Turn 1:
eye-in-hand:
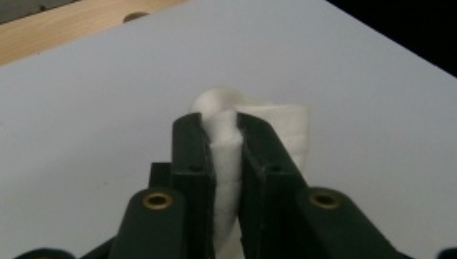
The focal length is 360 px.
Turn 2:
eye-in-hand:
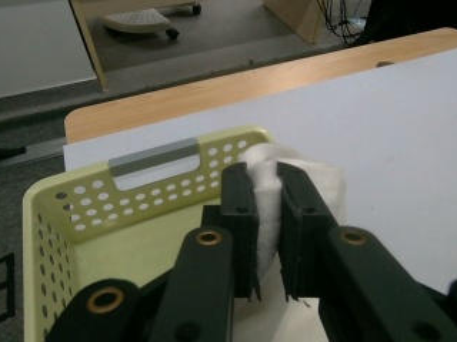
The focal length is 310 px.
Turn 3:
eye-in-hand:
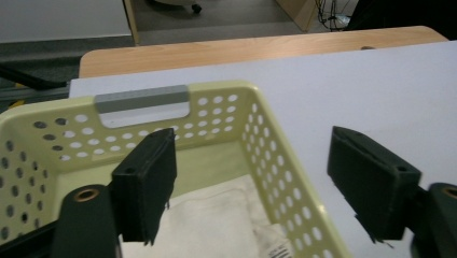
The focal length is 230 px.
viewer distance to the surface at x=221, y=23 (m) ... 1.57
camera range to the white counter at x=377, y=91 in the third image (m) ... 0.37
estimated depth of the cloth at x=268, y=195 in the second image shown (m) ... 0.10
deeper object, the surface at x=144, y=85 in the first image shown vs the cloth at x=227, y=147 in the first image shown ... surface at x=144, y=85 in the first image shown
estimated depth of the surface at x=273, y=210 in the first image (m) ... 0.08
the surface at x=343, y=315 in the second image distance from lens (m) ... 0.07
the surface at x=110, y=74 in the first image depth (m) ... 0.35
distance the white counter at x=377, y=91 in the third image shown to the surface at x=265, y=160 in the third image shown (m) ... 0.27
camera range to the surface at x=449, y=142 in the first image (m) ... 0.40
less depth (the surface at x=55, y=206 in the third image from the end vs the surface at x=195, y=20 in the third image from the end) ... surface at x=55, y=206 in the third image from the end
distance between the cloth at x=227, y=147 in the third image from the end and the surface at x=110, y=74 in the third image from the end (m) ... 0.29
